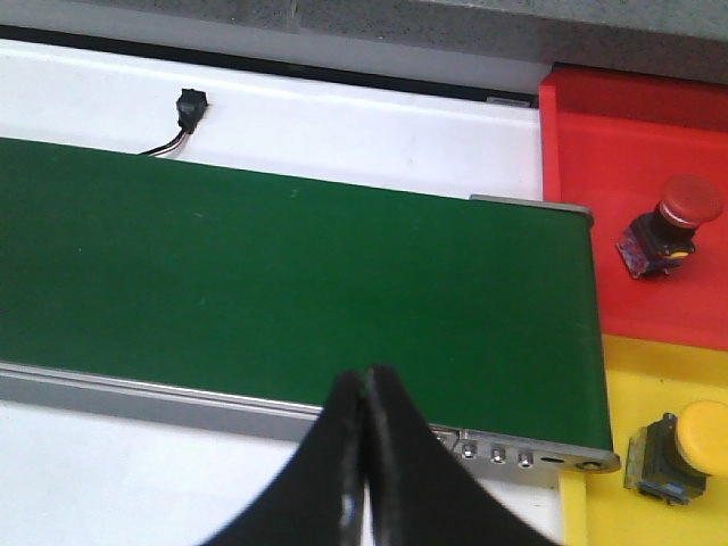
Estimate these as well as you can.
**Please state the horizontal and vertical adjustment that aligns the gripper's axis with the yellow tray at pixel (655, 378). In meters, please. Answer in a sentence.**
The alignment correction needed for the yellow tray at pixel (655, 378) in the gripper frame is 0.186 m right and 0.125 m down.

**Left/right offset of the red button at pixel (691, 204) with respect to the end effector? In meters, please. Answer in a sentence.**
To line the gripper up with the red button at pixel (691, 204), it needs to move 0.201 m right.

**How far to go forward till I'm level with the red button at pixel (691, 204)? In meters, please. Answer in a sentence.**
The remaining forward travel before the fingers are even with the red button at pixel (691, 204) is 0.234 m.

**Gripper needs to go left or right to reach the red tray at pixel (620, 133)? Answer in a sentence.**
The red tray at pixel (620, 133) is positioned to the gripper's right.

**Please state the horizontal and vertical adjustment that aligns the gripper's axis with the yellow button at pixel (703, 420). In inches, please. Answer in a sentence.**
To center the yellow button at pixel (703, 420) on the tool axis, the gripper moves 6.7 in right and 4.0 in down.

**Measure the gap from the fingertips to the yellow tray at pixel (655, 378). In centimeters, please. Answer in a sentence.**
The straight-line distance between the gripper tips and the yellow tray at pixel (655, 378) is 30.5 cm.

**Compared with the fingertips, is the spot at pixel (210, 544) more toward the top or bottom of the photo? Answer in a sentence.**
The spot at pixel (210, 544) is closer to the bottom edge than the fingertips.

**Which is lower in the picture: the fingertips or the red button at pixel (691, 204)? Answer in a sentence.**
The fingertips are lower in the picture.

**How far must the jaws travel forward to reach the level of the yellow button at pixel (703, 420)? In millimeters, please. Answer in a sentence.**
The approach-axis offset between the TCP and the yellow button at pixel (703, 420) is 134 mm.

